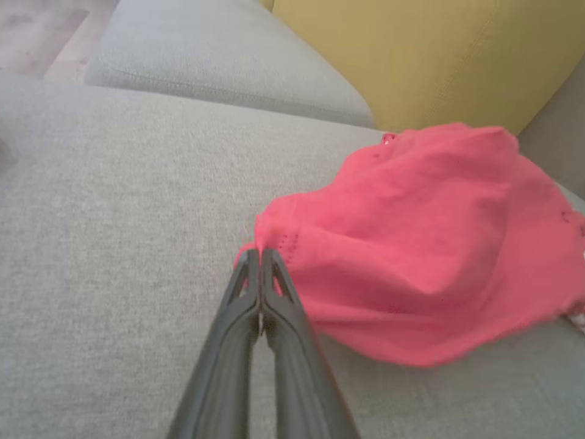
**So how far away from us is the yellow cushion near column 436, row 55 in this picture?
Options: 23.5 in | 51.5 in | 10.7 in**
23.5 in

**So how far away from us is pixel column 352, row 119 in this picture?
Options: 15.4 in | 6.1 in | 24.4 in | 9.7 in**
24.4 in

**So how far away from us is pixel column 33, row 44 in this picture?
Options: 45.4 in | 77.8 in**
45.4 in

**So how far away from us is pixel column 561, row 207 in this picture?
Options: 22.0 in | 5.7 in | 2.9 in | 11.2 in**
11.2 in

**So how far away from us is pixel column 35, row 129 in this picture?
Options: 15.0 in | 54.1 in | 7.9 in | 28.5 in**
7.9 in

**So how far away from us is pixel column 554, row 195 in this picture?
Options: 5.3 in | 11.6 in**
11.6 in

